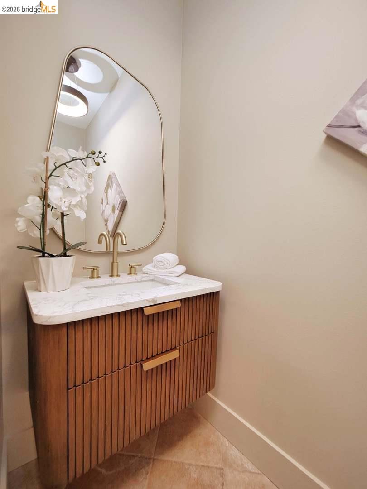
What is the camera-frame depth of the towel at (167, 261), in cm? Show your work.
Edge pixels: (152, 262), (178, 259)
True span across the view ≈ 15.9 cm
Span in the image = √((178 - 152)² + (262 - 259)²) = 26 px
Focal length ≈ 200 px
Depth = focal length · true span / span in the image = 200 · 15.9 / 26 = 122.3 cm
